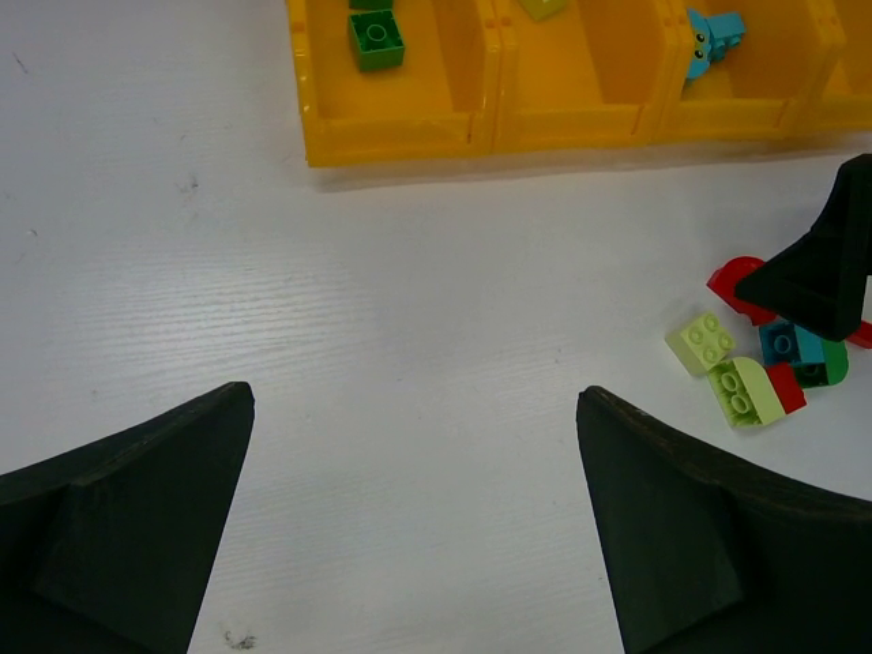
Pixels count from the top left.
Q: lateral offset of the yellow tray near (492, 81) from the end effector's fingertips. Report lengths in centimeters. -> right 4.1
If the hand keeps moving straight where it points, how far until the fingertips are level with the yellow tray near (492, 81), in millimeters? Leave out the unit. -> 239
